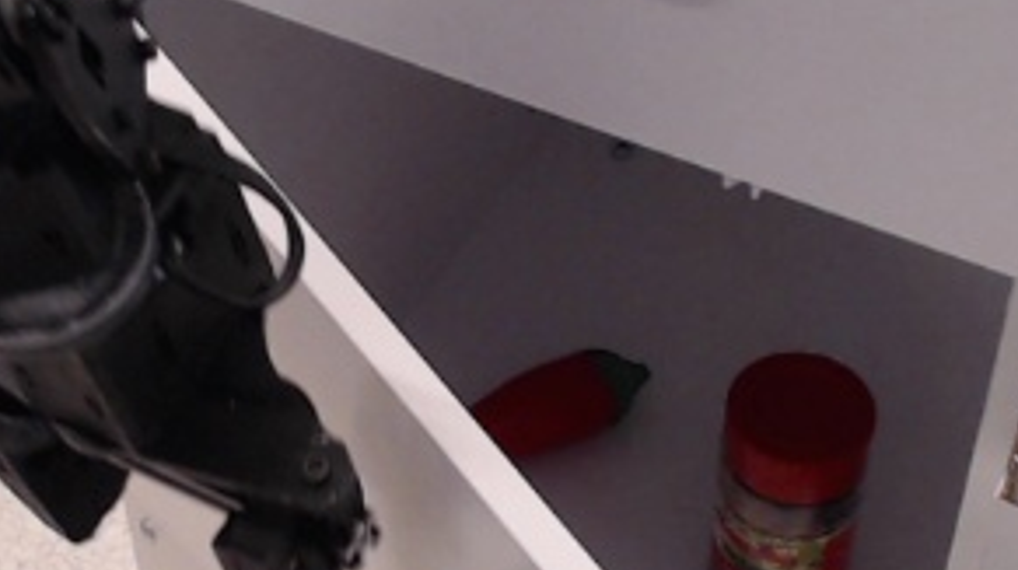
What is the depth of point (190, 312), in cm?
38.7
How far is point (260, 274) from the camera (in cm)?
40.4
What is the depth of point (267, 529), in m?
0.393
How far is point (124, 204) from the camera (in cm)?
36.5
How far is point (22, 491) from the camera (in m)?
0.441
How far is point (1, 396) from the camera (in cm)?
42.3
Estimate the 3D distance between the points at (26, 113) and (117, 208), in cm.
3.3
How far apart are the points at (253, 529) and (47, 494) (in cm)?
6.7
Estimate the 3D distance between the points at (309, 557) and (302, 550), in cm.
0.4
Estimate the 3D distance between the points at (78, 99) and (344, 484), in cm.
9.5
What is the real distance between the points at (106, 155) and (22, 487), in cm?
12.7
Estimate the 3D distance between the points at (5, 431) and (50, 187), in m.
0.102
